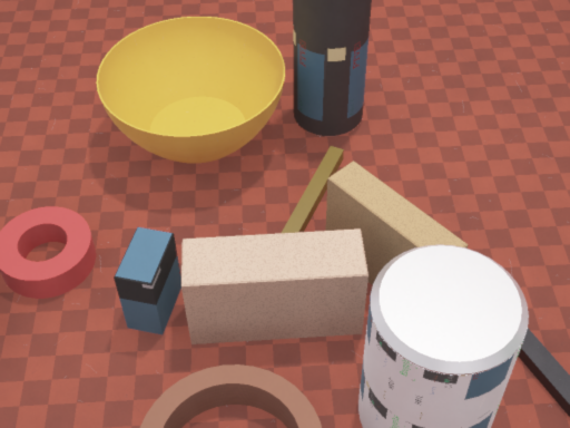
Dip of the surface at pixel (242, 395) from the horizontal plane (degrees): 90
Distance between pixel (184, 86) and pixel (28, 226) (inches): 6.8
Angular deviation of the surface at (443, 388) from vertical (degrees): 0
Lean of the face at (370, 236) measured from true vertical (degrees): 0
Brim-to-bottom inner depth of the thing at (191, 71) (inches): 2.1
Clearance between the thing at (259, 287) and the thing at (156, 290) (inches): 0.4
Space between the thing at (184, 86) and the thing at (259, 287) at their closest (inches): 3.3
